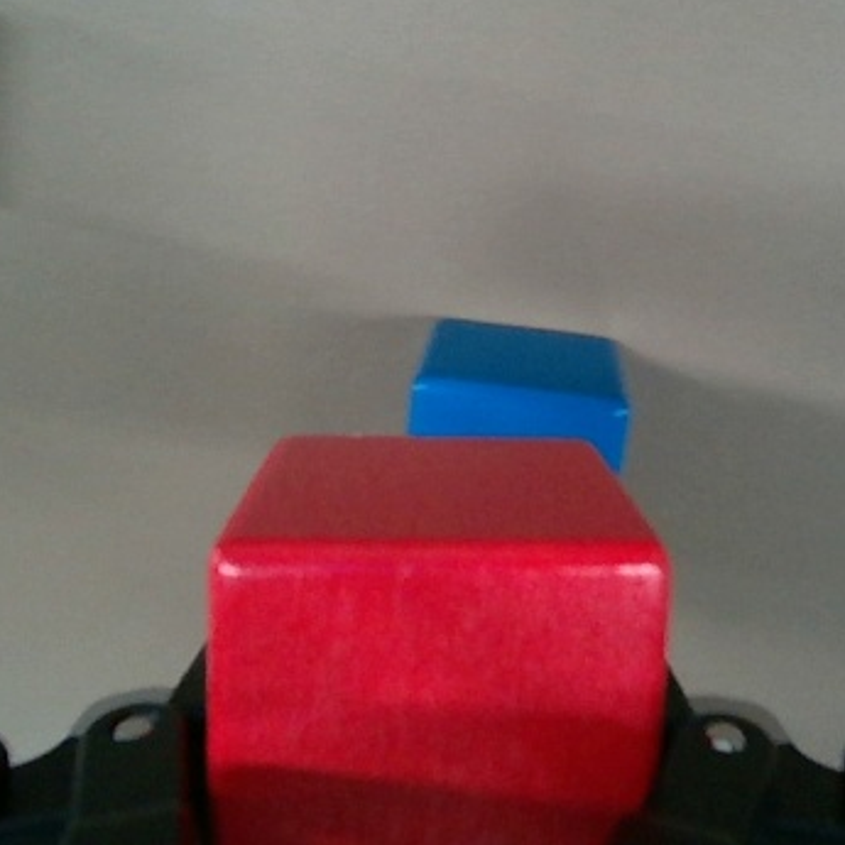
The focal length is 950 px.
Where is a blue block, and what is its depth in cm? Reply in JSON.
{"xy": [520, 395], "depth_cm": 21.4}
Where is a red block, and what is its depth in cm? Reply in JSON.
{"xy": [437, 642], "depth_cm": 10.5}
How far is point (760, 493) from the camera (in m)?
0.266
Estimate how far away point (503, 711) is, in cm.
10.7
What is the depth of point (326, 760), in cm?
10.6
